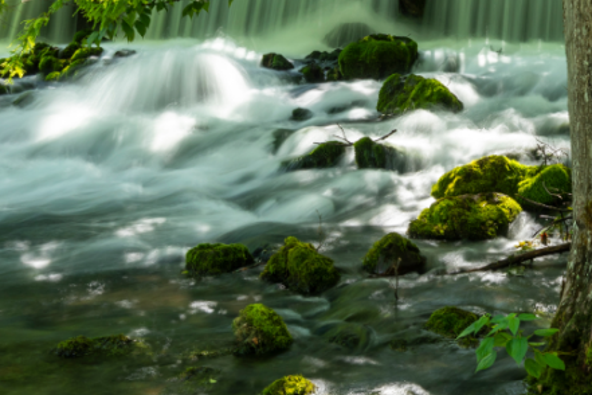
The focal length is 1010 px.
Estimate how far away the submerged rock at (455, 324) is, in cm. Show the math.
Endpoints: (425, 327), (480, 316)
Real size ≈ 37.8 cm
Size in the image = √((480 - 425)² + (327 - 316)²) = 56 px
Distance from the camera = focal length · real size / size in the image = 1010 · 37.8 / 56 = 681.8 cm
